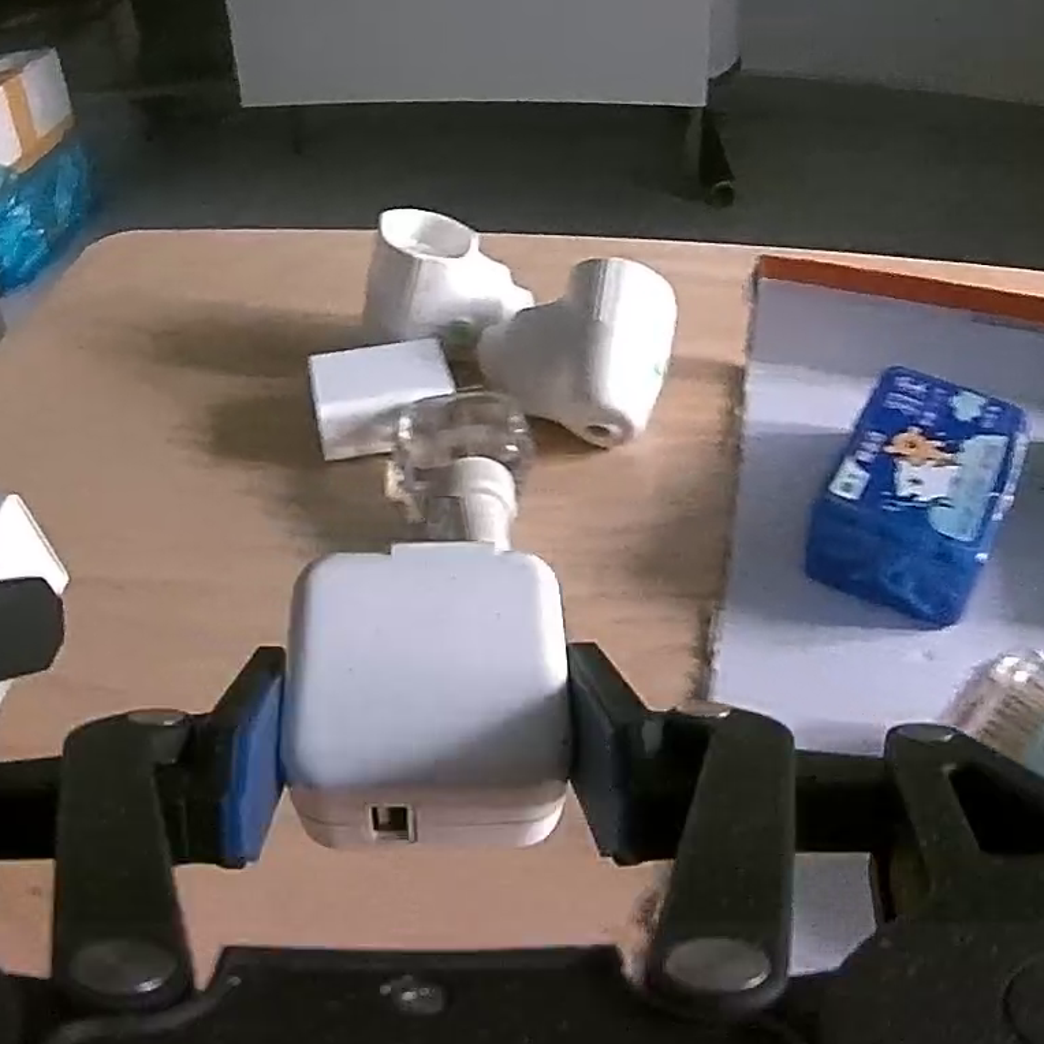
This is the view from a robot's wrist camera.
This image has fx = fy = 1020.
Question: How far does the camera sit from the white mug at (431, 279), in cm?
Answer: 37.6 cm.

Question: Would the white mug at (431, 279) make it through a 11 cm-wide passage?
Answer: Yes.

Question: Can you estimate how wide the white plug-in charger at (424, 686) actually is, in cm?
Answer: 3.4 cm.

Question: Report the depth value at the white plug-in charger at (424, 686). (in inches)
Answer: 4.7 in.

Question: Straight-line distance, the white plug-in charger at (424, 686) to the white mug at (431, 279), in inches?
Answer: 10.6 in.

